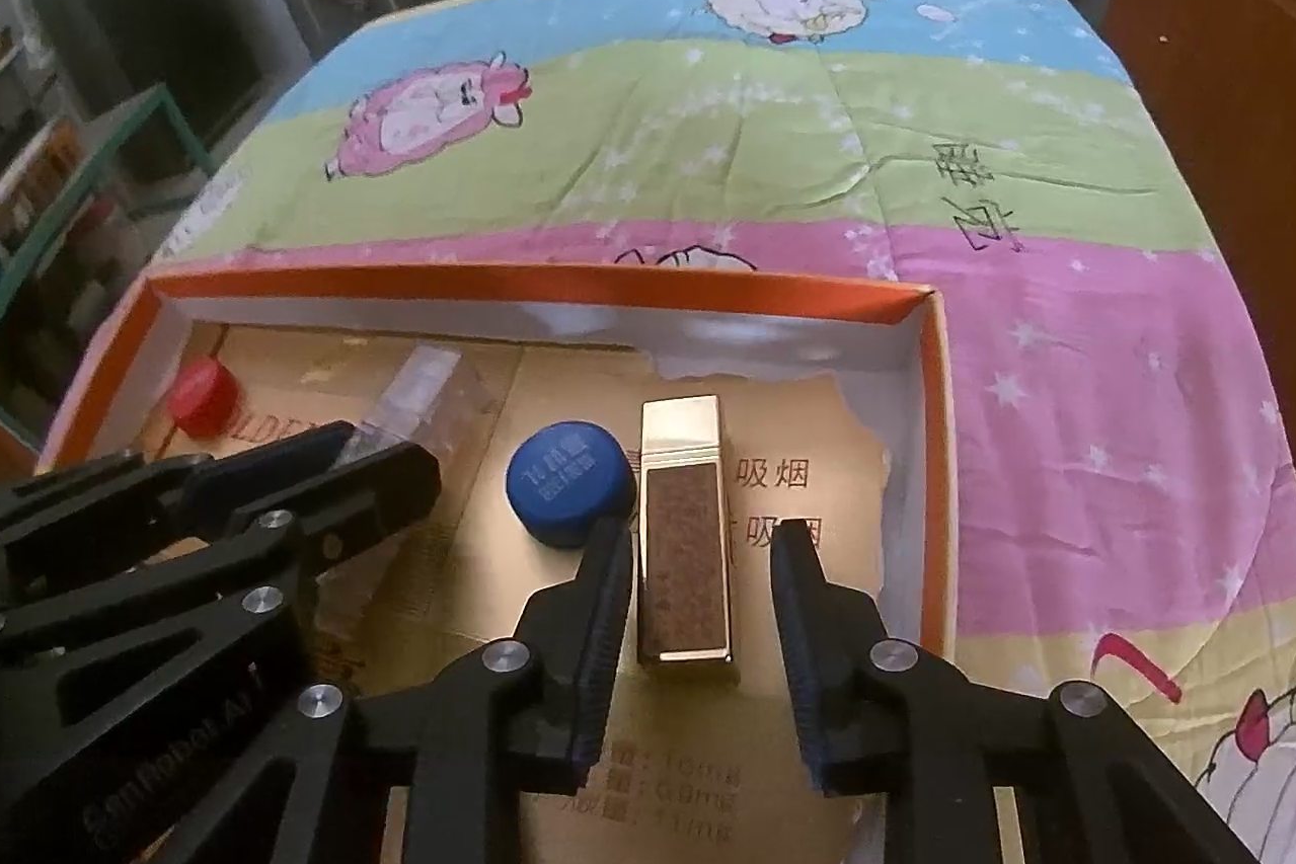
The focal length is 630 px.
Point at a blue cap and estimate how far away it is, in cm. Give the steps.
Position in the image: (567, 478)
Edges: (517, 517), (620, 449)
Apparent span = √((620 − 517)² + (517 − 449)²) = 123 px
Actual span ≈ 2.9 cm
Depth = focal length × actual span / apparent span = 630 × 2.9 / 123 = 14.9 cm
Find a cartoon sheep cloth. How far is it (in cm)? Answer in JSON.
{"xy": [422, 112], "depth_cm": 27.8}
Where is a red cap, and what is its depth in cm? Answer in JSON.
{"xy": [202, 400], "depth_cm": 16.9}
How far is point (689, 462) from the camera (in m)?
0.130
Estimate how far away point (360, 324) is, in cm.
18.5
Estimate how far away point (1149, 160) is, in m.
0.209
